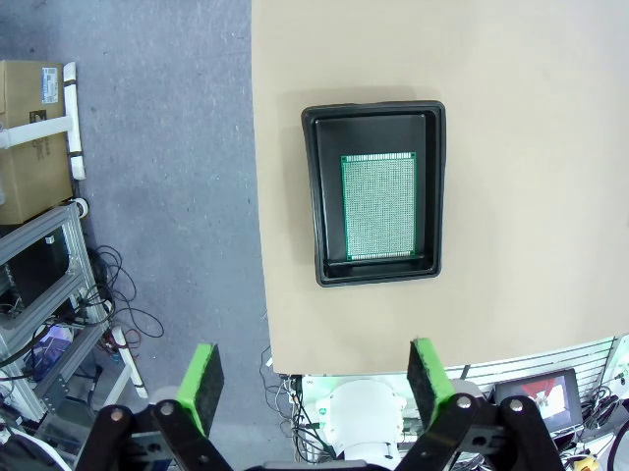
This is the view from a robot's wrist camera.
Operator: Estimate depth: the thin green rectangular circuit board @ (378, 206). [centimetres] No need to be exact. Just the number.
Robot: 38
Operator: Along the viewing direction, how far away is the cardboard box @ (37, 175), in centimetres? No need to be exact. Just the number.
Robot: 102
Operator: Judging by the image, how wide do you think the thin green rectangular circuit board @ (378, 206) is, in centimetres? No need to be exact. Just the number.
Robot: 8
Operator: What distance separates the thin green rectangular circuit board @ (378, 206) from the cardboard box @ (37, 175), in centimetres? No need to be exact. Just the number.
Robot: 129
